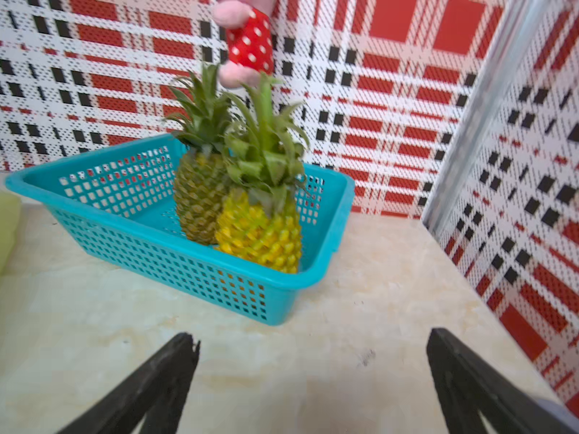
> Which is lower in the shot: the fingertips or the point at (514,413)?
The point at (514,413)
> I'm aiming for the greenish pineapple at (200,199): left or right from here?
Left
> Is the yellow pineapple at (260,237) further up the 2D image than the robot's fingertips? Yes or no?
Yes
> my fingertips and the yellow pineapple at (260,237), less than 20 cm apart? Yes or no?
Yes
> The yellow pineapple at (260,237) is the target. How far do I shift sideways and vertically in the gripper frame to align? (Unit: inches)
Left by 2.0 in, down by 1.5 in
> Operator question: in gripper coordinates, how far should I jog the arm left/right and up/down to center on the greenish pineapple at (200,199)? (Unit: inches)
Left by 5.9 in, down by 1.7 in
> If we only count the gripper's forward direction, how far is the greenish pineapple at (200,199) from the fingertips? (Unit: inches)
Approximately 9.3 in
